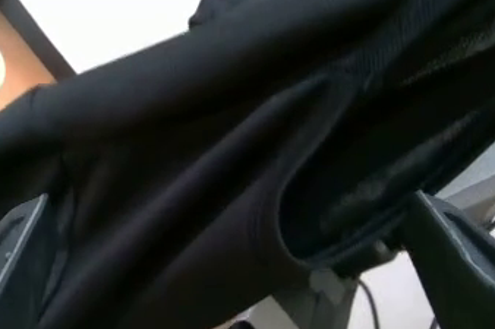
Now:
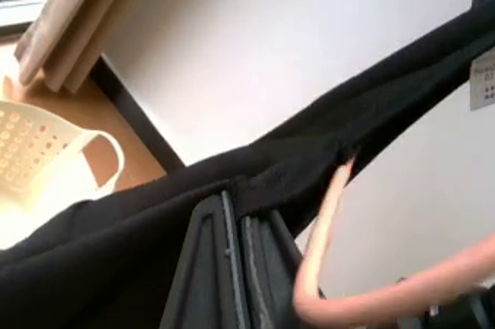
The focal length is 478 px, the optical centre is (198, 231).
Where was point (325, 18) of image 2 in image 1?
out of view
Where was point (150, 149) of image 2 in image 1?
[39, 57]
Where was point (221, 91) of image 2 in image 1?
out of view
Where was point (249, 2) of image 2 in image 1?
out of view
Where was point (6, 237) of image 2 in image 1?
out of view
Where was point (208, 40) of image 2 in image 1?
out of view
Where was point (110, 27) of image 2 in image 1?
out of view
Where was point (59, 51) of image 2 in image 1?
out of view
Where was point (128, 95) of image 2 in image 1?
out of view
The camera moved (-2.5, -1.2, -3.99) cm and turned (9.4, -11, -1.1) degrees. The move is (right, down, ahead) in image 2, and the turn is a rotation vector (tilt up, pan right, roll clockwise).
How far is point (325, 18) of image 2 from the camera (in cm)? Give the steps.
Match in image 1: out of view, so can't triangulate
Depth by eye: about 126.7 cm
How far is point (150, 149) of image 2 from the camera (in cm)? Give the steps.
Match in image 1: (39, 57)
Lens distortion: small
Corrected for the turn = (39, 57) rotated by (-9.4, 11, 1.1) degrees = (143, 145)
Shift in x = 143 - 150 = -7 px, too small to triangulate
Depth by eye: about 179.9 cm
